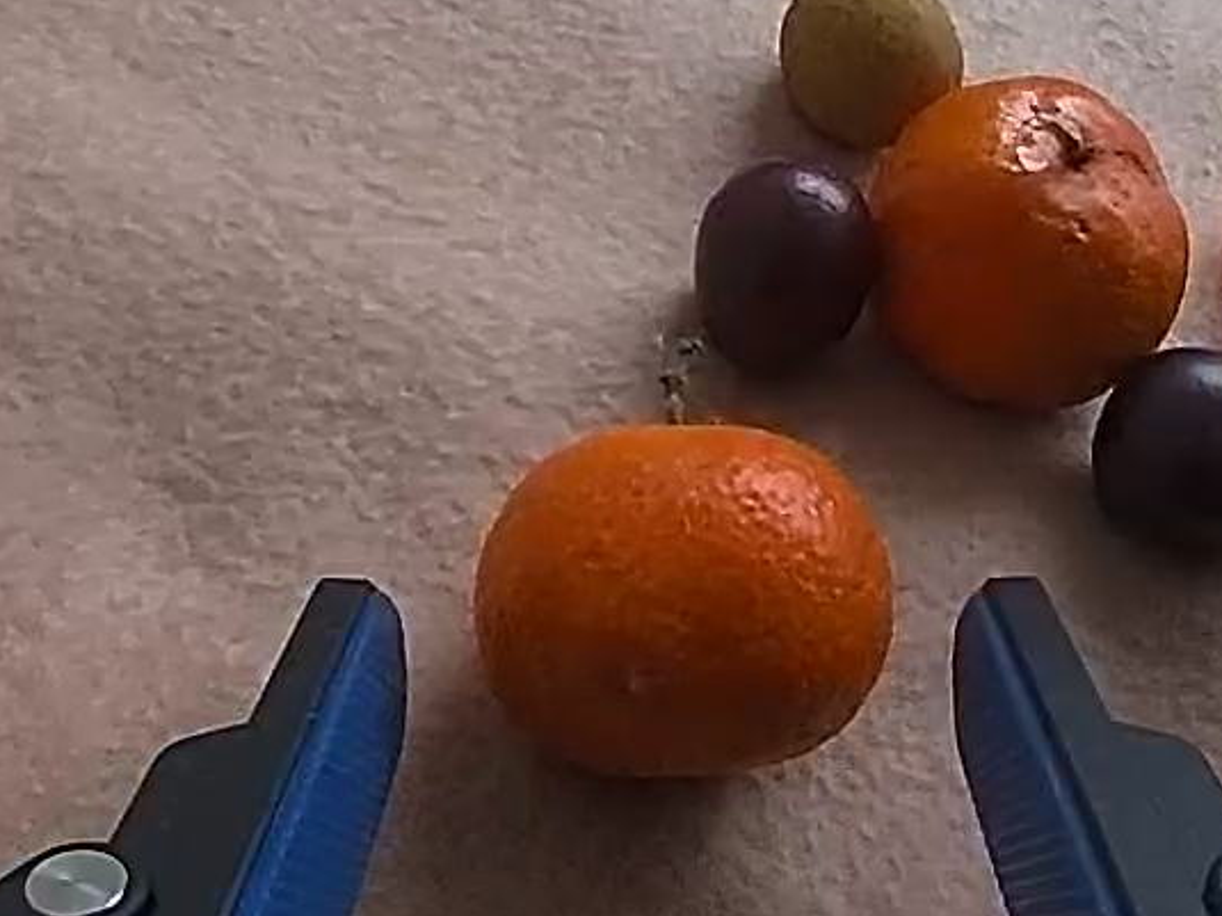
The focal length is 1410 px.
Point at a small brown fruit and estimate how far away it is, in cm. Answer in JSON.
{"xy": [866, 26], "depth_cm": 18.4}
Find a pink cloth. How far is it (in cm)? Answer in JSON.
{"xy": [195, 119], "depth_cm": 16.8}
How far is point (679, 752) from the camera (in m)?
0.114
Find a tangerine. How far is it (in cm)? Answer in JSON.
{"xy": [1031, 222], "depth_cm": 15.4}
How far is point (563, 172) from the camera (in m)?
0.179
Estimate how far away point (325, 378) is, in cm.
14.8
